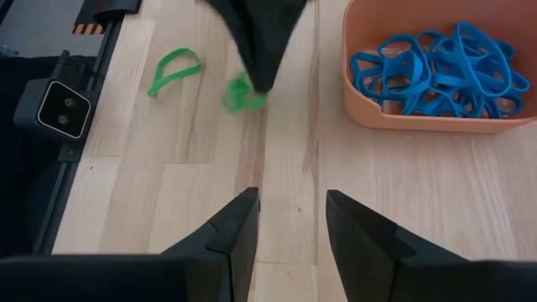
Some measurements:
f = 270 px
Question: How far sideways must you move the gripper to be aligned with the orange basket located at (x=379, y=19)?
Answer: My estimate is 3.2 inches right.

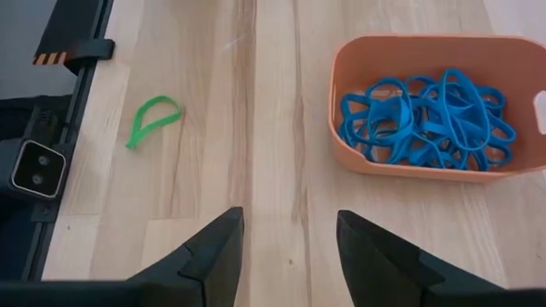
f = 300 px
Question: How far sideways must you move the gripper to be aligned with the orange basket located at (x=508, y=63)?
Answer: My estimate is 7.0 inches right.

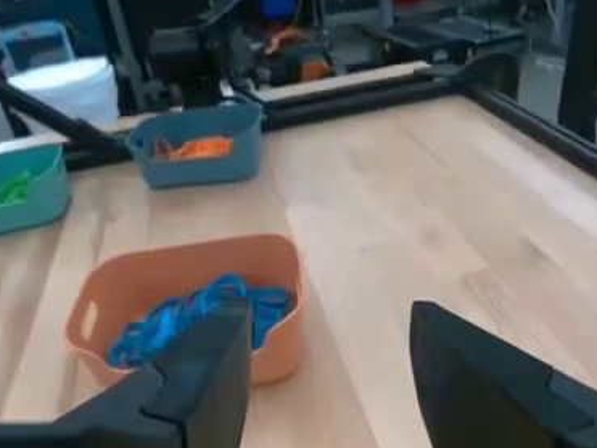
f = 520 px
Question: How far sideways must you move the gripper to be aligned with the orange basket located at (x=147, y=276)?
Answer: My estimate is 4.6 inches left.

